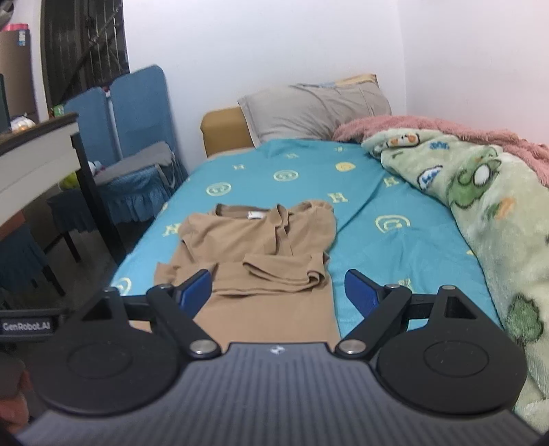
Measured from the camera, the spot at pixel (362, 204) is five hundred seventy-one millimetres away.
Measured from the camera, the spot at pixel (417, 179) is five hundred eighty-nine millimetres away.
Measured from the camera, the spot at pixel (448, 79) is seven hundred ninety-eight millimetres away.
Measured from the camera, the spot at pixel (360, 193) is six hundred twenty-five millimetres away.
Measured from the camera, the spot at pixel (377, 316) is seventy millimetres away.
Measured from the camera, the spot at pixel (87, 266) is one thousand one hundred fourteen millimetres away.
